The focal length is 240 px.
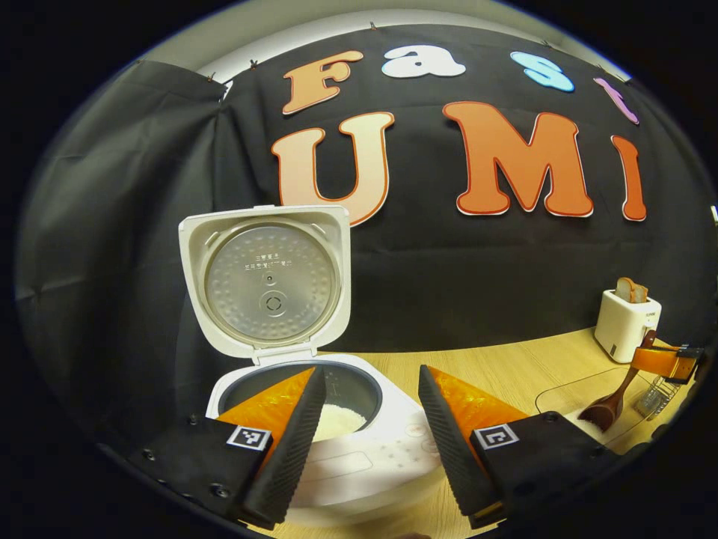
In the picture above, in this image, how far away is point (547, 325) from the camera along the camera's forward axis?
499 millimetres

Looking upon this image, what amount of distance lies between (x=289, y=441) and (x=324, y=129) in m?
0.665

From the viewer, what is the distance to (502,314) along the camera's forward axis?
52.3cm

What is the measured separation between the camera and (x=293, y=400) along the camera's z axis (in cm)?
10.1

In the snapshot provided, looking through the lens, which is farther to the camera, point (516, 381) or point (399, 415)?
point (516, 381)

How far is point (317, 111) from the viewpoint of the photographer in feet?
1.707

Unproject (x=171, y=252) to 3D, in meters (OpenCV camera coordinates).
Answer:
(-0.557, -0.060, 0.551)

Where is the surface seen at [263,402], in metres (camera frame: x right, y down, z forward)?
(-0.048, 0.074, 0.095)

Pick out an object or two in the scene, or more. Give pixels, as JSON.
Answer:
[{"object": "white rice cooker", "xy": [369, 457]}, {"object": "clear container", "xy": [553, 393]}, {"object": "spoon", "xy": [618, 395]}]

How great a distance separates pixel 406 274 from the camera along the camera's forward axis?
21.24 inches

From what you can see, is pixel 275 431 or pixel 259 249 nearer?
pixel 275 431

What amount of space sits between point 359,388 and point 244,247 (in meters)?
0.279

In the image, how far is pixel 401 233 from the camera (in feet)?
1.680

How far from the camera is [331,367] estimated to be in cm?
34.2

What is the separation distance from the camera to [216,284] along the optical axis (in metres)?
0.300

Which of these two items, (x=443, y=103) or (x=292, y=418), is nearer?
(x=292, y=418)

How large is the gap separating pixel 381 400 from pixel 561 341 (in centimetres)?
61.7

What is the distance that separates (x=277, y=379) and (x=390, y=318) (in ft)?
1.133
